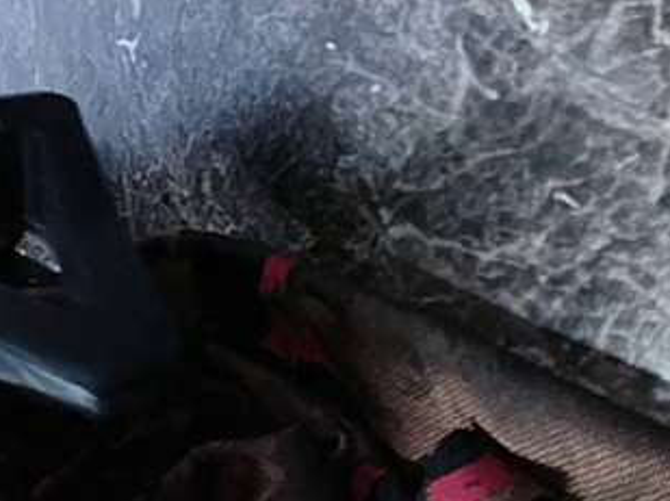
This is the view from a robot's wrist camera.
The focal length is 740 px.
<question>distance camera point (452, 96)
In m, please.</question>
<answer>About 0.080 m.</answer>
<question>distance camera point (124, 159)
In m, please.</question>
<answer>About 0.175 m.</answer>
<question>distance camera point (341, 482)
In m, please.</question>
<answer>About 0.091 m.</answer>
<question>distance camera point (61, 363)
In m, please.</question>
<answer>About 0.085 m.</answer>
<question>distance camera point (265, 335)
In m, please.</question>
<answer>About 0.109 m.</answer>
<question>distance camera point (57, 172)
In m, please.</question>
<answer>About 0.117 m.</answer>
